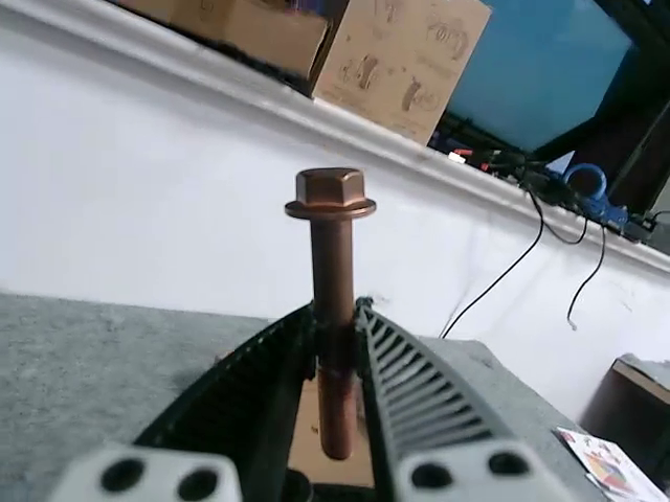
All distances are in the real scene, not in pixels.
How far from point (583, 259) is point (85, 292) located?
29.17 inches

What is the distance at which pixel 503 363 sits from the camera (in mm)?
822

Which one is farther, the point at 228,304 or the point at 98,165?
the point at 228,304

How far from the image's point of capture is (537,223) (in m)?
0.73

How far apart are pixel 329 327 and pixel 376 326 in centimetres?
1.3

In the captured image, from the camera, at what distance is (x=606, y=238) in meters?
0.77

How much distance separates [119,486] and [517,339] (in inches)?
32.65

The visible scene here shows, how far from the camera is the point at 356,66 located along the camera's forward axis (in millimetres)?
489

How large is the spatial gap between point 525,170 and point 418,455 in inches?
25.01

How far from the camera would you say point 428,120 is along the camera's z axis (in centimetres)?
54.8

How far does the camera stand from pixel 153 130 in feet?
1.44

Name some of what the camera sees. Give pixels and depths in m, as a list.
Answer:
- bolt (332,303): 0.123 m

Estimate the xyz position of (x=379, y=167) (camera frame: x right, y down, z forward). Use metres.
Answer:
(0.052, -0.100, 0.568)

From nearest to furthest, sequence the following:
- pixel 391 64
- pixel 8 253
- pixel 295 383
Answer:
pixel 295 383, pixel 8 253, pixel 391 64

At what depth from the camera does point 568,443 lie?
1.951 ft

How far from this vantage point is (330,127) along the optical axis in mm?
499

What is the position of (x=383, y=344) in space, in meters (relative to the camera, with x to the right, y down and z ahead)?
(0.011, 0.022, 0.113)

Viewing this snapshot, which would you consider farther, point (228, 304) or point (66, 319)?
point (228, 304)
